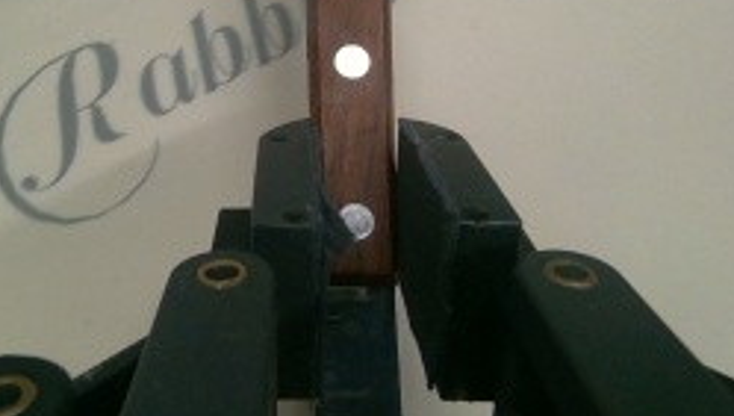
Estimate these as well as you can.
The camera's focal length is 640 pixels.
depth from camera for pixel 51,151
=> Close to 11.0 cm.
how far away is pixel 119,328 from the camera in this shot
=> Its depth is about 10.6 cm.
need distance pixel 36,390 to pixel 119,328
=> I get 4.8 cm.
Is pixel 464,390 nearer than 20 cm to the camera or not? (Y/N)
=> Y
